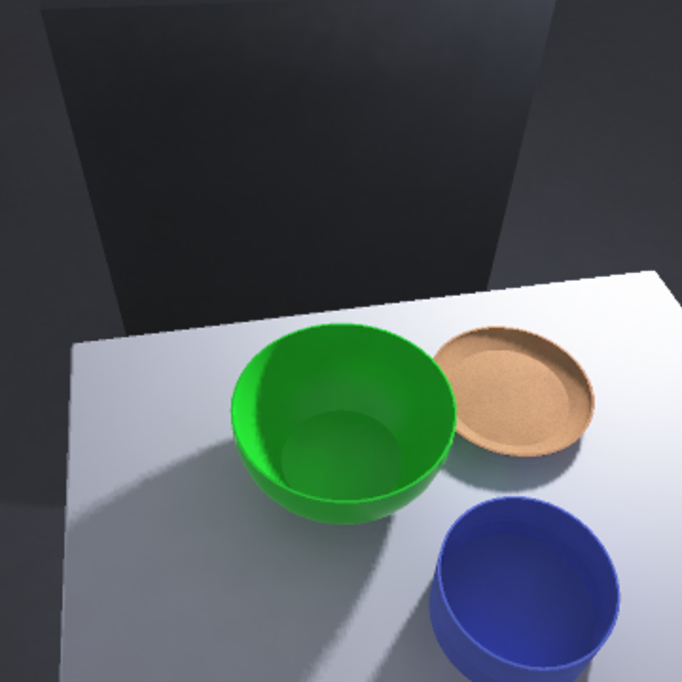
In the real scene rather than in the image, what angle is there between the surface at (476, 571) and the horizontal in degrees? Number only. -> 0
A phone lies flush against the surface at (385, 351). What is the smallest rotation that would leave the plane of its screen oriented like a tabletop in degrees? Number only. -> 82
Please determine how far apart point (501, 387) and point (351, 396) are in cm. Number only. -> 12.7
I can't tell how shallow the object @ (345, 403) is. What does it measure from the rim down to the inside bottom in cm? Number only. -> 6.7
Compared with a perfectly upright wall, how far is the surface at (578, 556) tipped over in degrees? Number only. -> 1
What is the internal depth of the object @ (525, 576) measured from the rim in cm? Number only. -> 4.7
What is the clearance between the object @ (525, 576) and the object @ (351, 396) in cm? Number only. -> 2.9
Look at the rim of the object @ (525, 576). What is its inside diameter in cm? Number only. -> 10.9
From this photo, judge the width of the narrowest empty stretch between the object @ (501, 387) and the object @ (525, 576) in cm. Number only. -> 5.7
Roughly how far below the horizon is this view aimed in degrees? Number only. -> 47
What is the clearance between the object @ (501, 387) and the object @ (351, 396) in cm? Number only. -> 2.0
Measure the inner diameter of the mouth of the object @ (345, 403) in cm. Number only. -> 15.1
